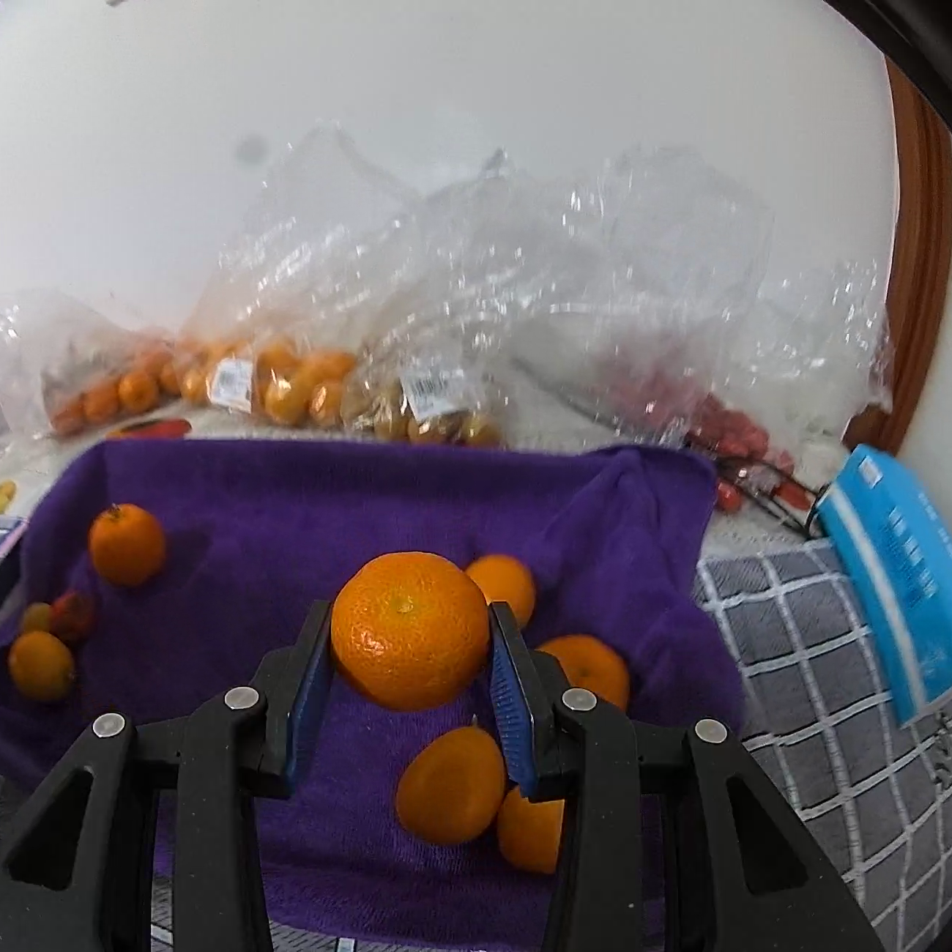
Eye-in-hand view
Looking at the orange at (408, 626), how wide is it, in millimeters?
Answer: 38mm
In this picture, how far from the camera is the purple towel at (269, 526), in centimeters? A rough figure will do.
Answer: 23cm
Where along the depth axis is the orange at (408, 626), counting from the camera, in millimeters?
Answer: 97mm
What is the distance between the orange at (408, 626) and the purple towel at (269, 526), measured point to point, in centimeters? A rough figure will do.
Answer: 16cm
